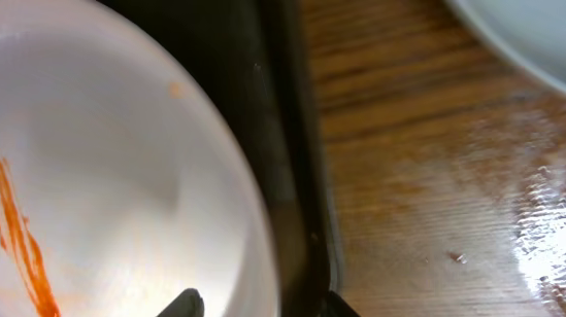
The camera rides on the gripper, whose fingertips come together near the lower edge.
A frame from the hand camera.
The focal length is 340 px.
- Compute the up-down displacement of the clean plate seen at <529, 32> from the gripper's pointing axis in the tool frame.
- Target offset 2.8 inches up.
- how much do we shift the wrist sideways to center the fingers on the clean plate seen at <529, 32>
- Close to 2.9 inches to the right.
